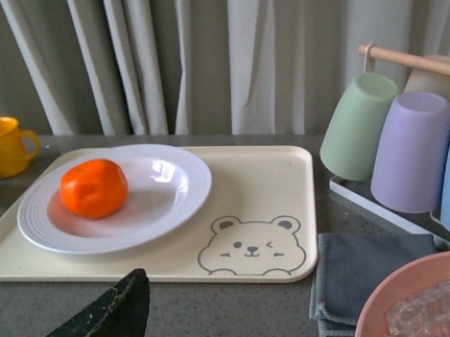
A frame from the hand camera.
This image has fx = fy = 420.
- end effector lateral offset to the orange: 9 inches to the left
